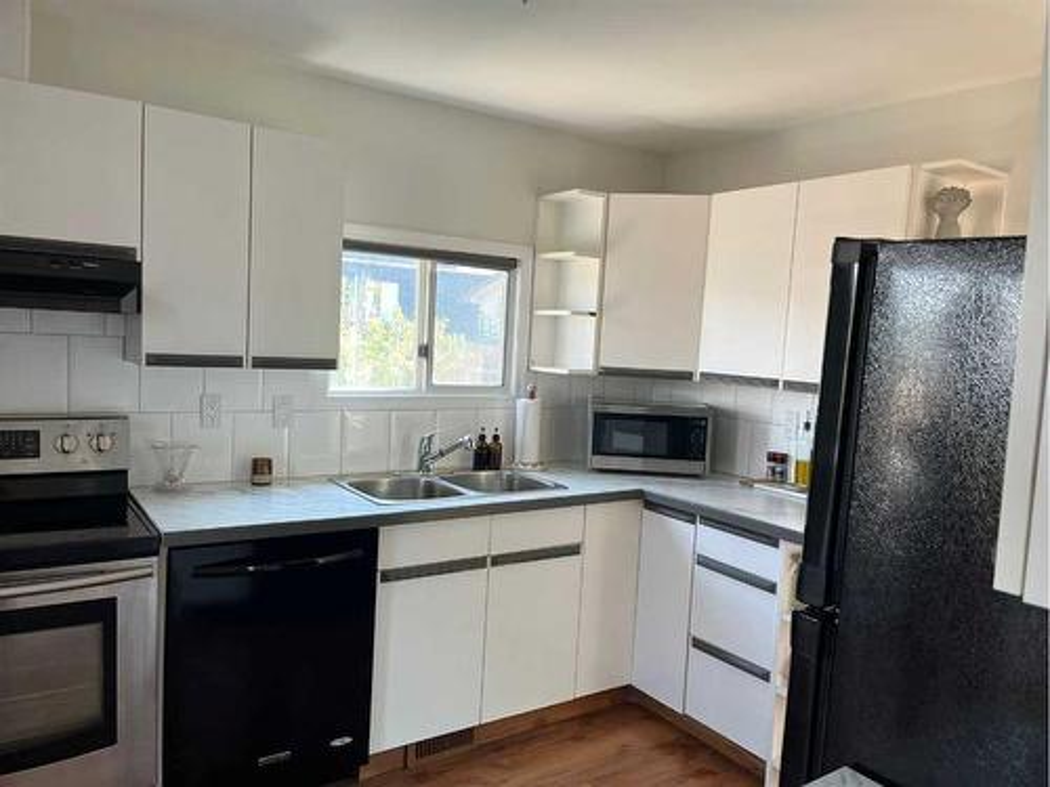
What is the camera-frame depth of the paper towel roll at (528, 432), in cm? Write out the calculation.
Edge pixels: (529, 398), (526, 466)
True size parallel to the image plane ≈ 29.9 cm
Apparent size = √((529 - 526)² + (466 - 398)²) = 68 px
Focal length ≈ 780 px
Depth = focal length · true size / apparent size = 780 · 29.9 / 68 = 343.0 cm
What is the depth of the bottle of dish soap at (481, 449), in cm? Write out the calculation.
Edge pixels: (484, 427), (480, 470)
True size parallel to the image plane ≈ 18.4 cm
Apparent size = √((484 - 480)² + (470 - 427)²) = 43 px
Depth = focal length · true size / apparent size = 780 · 18.4 / 43 = 333.8 cm
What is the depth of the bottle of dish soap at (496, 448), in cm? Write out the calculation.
Edge pixels: (496, 427), (496, 470)
True size parallel to the image plane ≈ 18.2 cm
Apparent size = 470 - 427 = 43 px
Depth = focal length · true size / apparent size = 780 · 18.2 / 43 = 330.1 cm
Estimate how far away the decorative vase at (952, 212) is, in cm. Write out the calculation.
Edge pixels: (950, 185), (950, 238)
True size parallel to the image plane ≈ 17.5 cm
Apparent size = 238 - 185 = 53 px
Depth = focal length · true size / apparent size = 780 · 17.5 / 53 = 257.5 cm
